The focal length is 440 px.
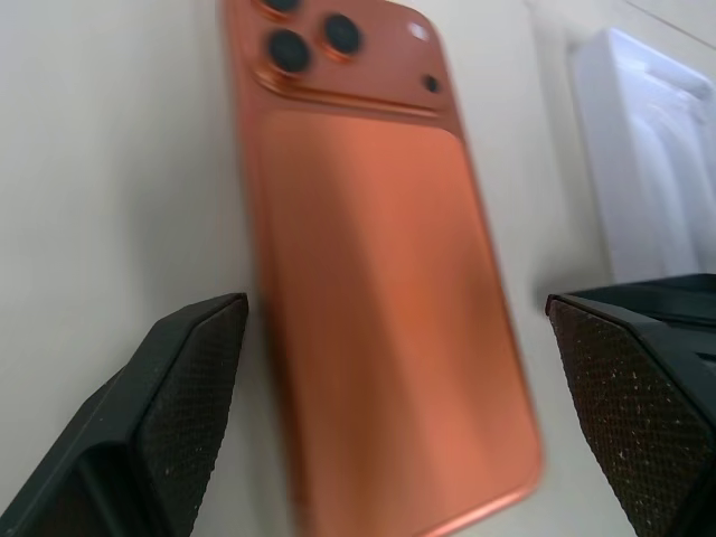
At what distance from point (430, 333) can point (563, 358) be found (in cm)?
3.0

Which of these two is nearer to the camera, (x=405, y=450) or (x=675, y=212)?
(x=405, y=450)

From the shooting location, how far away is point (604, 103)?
200 millimetres

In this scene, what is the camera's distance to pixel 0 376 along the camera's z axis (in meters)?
0.077

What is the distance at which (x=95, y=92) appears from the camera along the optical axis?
97 millimetres

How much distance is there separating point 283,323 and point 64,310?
0.138 ft

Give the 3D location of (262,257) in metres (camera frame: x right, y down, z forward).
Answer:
(-0.021, -0.003, 0.095)

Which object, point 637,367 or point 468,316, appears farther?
point 468,316

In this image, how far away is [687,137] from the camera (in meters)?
0.248

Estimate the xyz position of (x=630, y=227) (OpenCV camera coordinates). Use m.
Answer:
(0.115, -0.018, 0.185)

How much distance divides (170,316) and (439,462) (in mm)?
67

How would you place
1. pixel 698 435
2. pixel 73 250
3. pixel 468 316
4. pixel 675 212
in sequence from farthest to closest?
pixel 675 212
pixel 468 316
pixel 73 250
pixel 698 435

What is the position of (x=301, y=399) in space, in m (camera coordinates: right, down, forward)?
(-0.011, 0.026, 0.089)

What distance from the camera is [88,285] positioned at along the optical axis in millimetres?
87

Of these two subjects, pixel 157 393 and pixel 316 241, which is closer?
pixel 157 393

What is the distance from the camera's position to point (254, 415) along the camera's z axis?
9.5cm

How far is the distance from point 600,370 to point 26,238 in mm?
111

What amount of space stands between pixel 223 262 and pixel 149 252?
0.051ft

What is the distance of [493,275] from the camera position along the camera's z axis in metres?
0.125

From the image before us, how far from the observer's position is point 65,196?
0.293 ft

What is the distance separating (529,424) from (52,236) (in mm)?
120

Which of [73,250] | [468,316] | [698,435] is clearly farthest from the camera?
[468,316]

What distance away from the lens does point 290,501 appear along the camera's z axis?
87 mm
